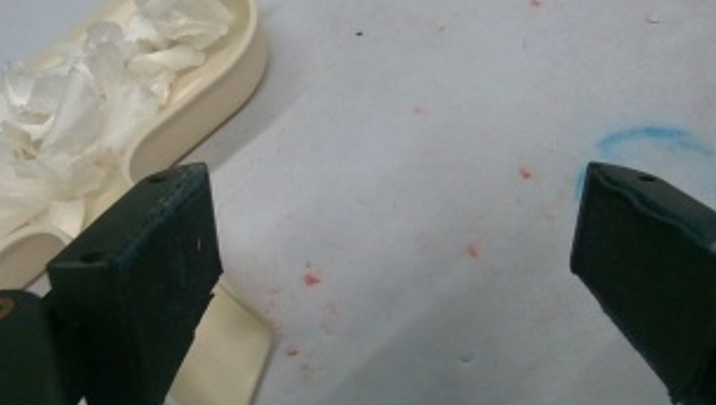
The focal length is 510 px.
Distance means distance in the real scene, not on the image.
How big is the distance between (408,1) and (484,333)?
13.0cm

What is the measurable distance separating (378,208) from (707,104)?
102 millimetres

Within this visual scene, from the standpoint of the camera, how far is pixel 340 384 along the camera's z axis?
12.9cm

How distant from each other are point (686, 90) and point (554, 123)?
4.0cm

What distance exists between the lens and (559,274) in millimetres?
132

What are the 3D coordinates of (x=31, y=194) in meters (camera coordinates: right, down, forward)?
(-0.102, -0.002, 0.162)

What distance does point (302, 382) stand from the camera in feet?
0.43

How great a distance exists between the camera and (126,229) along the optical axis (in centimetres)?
8.0

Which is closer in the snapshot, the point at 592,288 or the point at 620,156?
the point at 592,288

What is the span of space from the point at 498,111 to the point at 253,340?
0.333ft

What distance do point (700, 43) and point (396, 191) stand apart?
108 millimetres

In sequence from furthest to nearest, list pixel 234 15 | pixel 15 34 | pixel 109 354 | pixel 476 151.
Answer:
pixel 15 34
pixel 234 15
pixel 476 151
pixel 109 354

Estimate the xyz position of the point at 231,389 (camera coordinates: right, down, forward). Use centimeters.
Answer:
(-3.3, 5.0, 13.4)

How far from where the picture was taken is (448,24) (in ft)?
0.61

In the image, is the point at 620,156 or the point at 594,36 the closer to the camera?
the point at 620,156

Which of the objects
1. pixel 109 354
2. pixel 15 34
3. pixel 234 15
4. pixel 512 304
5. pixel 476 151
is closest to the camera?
pixel 109 354

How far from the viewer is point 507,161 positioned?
153 mm

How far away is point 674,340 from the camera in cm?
7.8

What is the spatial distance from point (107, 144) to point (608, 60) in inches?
6.40

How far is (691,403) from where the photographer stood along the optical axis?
0.250ft

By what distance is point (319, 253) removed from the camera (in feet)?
0.49

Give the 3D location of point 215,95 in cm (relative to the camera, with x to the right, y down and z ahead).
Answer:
(-4.6, -3.5, 16.9)

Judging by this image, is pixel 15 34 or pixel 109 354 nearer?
pixel 109 354
